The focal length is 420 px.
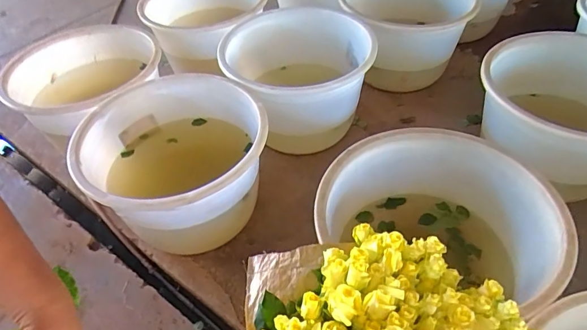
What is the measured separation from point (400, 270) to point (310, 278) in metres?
0.156

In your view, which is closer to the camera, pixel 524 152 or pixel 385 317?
pixel 385 317

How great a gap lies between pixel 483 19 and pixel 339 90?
918 mm

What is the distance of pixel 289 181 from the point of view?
154.0 centimetres

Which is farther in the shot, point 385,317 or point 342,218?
point 342,218

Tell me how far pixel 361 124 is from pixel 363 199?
1.874 ft

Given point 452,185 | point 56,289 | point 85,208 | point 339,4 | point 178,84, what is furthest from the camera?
point 339,4

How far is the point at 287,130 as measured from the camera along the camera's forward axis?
160.0cm

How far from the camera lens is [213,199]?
1.090 m

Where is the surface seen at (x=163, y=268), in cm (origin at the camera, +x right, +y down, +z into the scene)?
(-42.3, 33.5, 135.0)

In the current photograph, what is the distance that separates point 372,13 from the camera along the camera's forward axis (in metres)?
2.062

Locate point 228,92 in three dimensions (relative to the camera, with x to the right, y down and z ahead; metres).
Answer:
(-0.217, -0.240, 1.383)

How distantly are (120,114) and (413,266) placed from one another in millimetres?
1094

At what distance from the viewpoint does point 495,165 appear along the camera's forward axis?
1.049 meters

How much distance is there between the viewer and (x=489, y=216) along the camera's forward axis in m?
1.118

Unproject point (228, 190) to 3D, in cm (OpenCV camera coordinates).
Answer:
(-17.5, 6.9, 111.5)

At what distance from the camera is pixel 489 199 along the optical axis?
1098 millimetres

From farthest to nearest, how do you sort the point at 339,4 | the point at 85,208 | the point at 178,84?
the point at 339,4, the point at 85,208, the point at 178,84

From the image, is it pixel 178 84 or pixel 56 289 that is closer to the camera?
pixel 56 289

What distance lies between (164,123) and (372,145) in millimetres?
740

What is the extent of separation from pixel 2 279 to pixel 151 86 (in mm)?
1163

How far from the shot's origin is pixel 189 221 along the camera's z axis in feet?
3.683

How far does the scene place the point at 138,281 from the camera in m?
1.312
